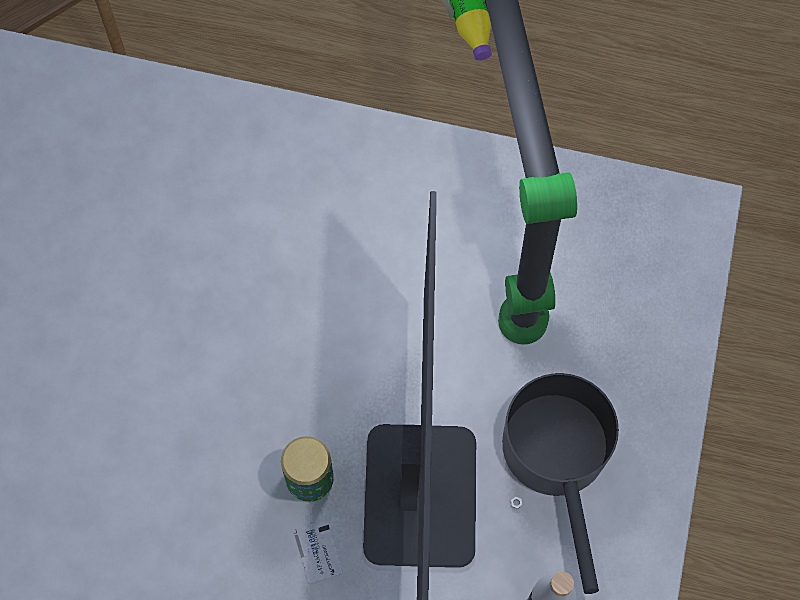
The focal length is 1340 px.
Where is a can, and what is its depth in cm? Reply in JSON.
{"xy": [307, 468], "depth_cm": 196.7}
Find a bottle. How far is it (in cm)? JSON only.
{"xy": [474, 26], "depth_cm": 224.0}
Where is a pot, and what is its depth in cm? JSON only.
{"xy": [562, 447], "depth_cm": 209.1}
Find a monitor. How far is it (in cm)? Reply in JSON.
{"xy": [448, 475], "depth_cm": 206.7}
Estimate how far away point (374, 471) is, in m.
2.068
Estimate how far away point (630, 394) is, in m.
2.129
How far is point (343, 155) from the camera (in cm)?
228.8
